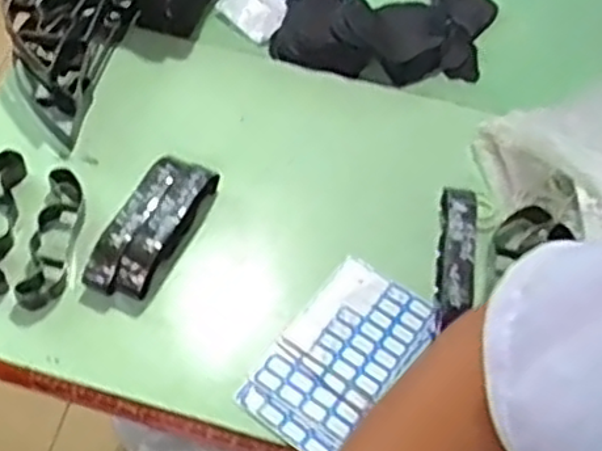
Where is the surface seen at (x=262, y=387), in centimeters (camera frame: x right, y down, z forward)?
(-4.0, 17.0, 85.4)

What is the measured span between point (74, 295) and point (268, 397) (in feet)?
0.81

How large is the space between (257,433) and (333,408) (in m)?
0.08

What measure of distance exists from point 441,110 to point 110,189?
453 millimetres

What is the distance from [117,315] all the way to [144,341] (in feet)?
0.14

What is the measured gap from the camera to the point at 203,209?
0.97 metres

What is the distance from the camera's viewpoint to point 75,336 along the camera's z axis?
2.840ft

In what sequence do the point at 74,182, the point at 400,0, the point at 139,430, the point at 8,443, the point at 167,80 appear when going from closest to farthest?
the point at 139,430, the point at 74,182, the point at 167,80, the point at 400,0, the point at 8,443

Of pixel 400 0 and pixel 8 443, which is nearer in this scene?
pixel 400 0

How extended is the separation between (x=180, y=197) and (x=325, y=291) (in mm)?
196

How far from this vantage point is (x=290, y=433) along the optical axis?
82.8cm

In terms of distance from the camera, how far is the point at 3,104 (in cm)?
103.0

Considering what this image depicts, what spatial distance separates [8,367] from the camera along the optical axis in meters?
0.84

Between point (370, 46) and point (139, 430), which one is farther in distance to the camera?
point (370, 46)

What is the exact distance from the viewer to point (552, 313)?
0.35 m

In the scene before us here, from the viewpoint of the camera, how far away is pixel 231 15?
3.743 ft

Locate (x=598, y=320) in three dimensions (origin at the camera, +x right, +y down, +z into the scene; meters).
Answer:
(0.111, 0.036, 0.324)

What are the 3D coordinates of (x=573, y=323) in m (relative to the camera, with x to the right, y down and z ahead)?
(0.107, 0.039, 0.340)

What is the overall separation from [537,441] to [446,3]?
0.95 m

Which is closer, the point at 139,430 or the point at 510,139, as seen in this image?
the point at 139,430

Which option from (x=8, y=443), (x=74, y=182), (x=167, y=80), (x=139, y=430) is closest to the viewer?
(x=139, y=430)

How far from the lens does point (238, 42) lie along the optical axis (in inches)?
44.73

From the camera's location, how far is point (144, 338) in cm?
88.4
